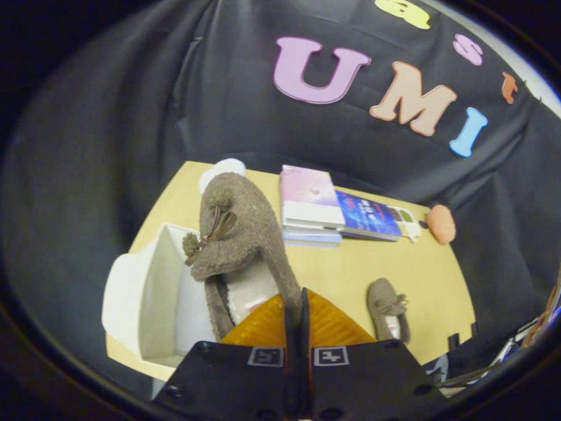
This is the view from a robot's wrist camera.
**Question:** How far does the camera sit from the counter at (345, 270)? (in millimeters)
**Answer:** 499 millimeters

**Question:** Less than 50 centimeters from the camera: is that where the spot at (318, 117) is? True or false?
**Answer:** false

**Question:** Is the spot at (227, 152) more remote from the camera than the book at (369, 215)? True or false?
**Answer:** true

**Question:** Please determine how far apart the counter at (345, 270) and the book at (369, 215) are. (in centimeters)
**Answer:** 24.4 centimeters

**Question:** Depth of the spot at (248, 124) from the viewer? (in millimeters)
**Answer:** 711 millimeters

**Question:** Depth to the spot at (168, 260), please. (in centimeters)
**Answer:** 32.0 centimeters

